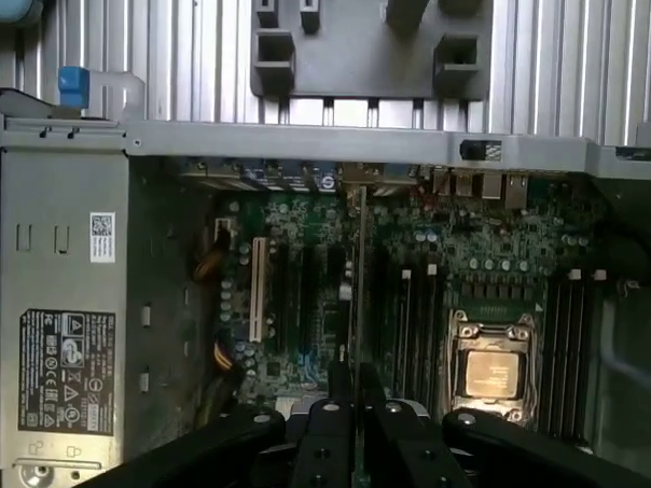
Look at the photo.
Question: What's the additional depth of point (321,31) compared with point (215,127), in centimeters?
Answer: 16.2

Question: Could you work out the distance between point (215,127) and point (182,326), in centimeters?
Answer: 15.5

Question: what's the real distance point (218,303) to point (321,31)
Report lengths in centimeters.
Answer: 25.0

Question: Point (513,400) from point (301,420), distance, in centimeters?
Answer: 30.6

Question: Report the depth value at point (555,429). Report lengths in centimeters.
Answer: 35.5

